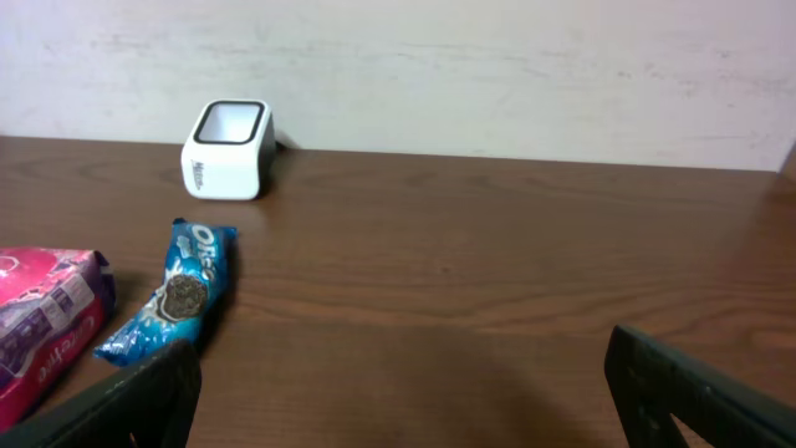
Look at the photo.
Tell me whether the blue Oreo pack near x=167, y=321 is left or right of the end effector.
left

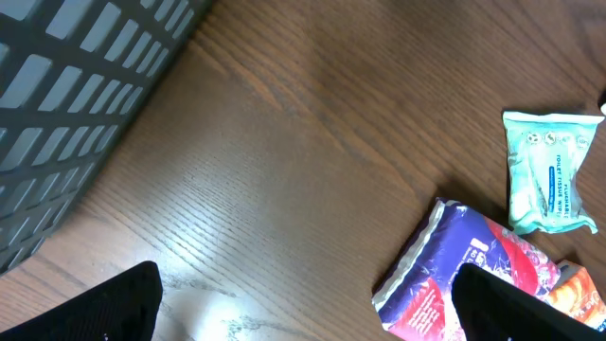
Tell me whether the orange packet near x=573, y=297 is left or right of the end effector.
right

